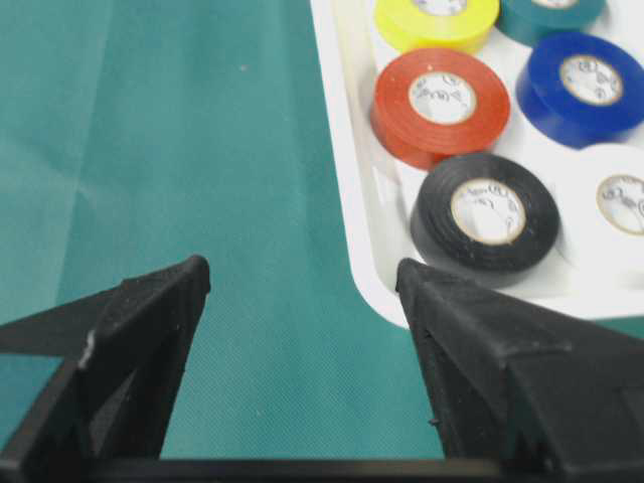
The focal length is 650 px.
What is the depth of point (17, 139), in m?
0.343
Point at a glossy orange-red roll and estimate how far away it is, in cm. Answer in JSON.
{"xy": [441, 103], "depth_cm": 37.6}
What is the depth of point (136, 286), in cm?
12.3
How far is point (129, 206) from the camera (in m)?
0.329
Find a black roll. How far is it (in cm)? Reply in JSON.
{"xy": [486, 181], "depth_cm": 33.2}
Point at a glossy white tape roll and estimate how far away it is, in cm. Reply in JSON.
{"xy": [600, 183], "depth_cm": 33.2}
